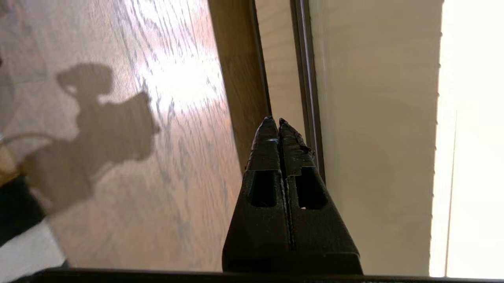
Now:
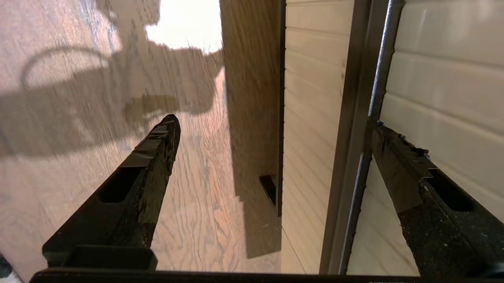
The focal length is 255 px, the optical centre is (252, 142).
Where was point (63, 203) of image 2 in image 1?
[122, 231]
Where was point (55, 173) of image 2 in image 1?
[118, 207]
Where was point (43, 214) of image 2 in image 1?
[108, 242]
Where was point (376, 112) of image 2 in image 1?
[317, 116]
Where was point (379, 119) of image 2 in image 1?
[319, 119]
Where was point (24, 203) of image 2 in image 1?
[96, 234]
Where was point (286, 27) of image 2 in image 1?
[268, 86]
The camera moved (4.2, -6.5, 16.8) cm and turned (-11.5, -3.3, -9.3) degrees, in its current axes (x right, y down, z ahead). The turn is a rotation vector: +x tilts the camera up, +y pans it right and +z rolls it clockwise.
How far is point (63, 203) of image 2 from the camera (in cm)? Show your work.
In image 1: (122, 231)
Lens distortion: small
With the camera's turn undone = (122, 231) rotated by (11.5, 3.3, 9.3) degrees = (137, 156)
Disparity in x = 137 - 63 = 74 px
Pixels from centre = 137 - 252 = -115 px
Depth = (focal length * move right - pixels from centre * move ahead) / disparity = (255 * 4.2 - (-115) * 16.8) / 74 = (1071 - (-1932)) / 74 = 3003 / 74 = 40.6 cm
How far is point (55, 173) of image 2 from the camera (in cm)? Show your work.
In image 1: (118, 207)
Lens distortion: small
With the camera's turn undone = (118, 207) rotated by (11.5, 3.3, 9.3) degrees = (135, 134)
Disparity in x = 135 - 55 = 80 px
Pixels from centre = 135 - 252 = -117 px
Depth = (focal length * move right - pixels from centre * move ahead) / disparity = (255 * 4.2 - (-117) * 16.8) / 80 = (1071 - (-1965.6)) / 80 = 3036.6 / 80 = 38.0 cm
